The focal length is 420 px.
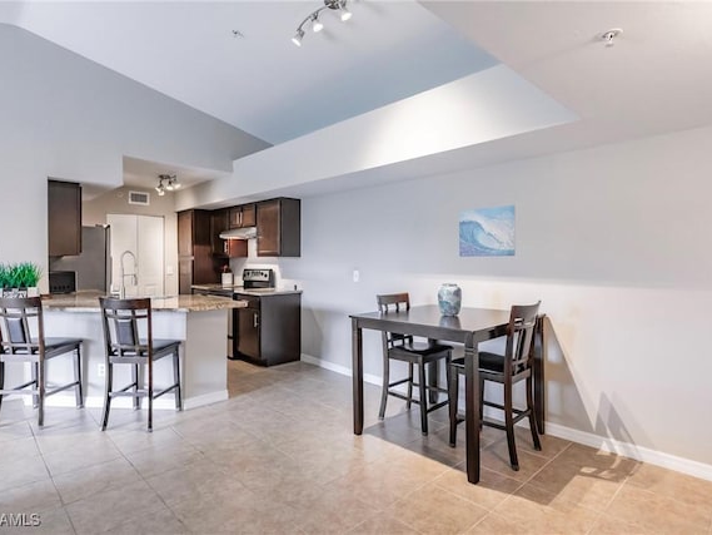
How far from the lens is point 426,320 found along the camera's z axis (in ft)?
9.52

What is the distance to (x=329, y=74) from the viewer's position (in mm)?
3854

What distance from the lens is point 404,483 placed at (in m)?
2.45

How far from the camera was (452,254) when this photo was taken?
3.74 m

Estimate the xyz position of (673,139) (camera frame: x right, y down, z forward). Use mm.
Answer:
(1956, -786, 2614)

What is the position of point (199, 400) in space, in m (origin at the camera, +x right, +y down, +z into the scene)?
(-1.38, 1.17, 3.72)

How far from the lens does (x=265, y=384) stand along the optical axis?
4351 millimetres

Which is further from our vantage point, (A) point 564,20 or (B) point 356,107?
(B) point 356,107

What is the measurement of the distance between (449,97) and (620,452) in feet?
8.69

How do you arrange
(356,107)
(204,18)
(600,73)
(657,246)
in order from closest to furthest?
(600,73), (657,246), (204,18), (356,107)

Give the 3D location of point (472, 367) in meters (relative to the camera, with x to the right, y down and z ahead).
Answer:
(0.68, 0.58, 2.47)

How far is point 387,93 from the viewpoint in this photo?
157 inches

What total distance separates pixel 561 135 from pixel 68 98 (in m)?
4.59

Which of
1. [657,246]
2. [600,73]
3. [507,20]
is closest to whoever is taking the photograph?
[507,20]

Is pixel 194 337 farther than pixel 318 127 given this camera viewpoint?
No

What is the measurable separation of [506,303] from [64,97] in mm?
4679

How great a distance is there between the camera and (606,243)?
9.45 ft

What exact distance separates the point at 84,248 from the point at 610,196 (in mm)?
5637

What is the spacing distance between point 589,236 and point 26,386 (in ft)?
14.7

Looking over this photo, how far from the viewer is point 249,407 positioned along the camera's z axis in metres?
3.66

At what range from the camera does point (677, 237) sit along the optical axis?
8.56 ft

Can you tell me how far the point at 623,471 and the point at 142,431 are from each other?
3.29 metres
